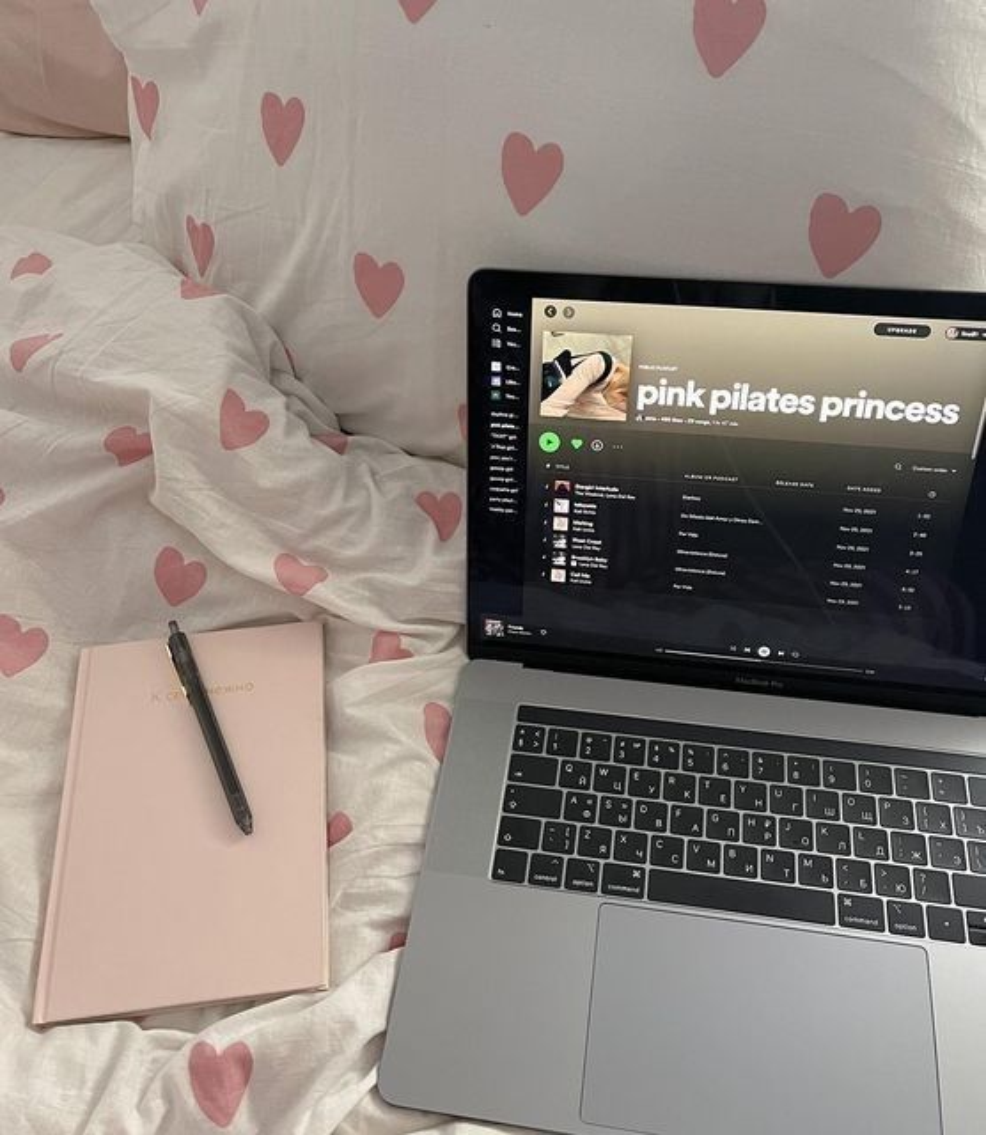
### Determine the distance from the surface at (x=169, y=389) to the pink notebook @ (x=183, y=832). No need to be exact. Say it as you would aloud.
Ten inches

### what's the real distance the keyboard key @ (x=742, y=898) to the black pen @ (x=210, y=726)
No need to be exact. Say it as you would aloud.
Twelve inches

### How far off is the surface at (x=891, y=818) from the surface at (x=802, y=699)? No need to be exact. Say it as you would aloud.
Four inches

